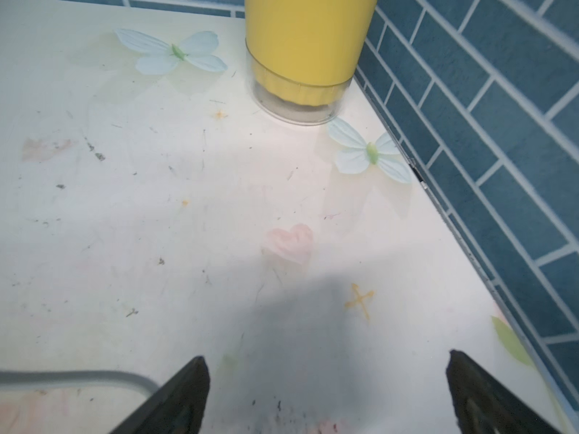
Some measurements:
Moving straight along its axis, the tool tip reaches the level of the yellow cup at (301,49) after 179 millimeters.
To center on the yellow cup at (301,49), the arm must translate left.
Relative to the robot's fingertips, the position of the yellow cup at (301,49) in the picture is higher.
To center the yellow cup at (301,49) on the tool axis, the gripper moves 19 millimeters to the left and 119 millimeters up.
